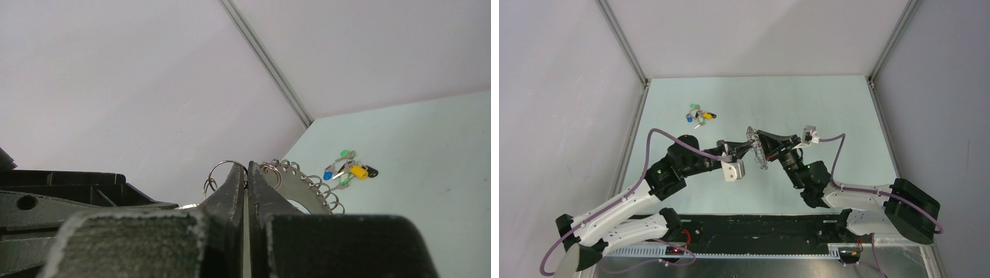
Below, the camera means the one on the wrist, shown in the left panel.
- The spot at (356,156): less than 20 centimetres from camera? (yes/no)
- No
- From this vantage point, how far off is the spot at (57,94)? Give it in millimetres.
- The spot at (57,94) sits about 596 millimetres away.
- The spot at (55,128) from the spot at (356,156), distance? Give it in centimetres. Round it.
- Straight line: 73 centimetres.
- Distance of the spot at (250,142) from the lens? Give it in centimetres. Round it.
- It's roughly 85 centimetres from the lens.
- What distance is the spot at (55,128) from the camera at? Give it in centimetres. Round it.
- I'd estimate 59 centimetres.
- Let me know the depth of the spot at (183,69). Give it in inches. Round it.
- Estimated at 29 inches.
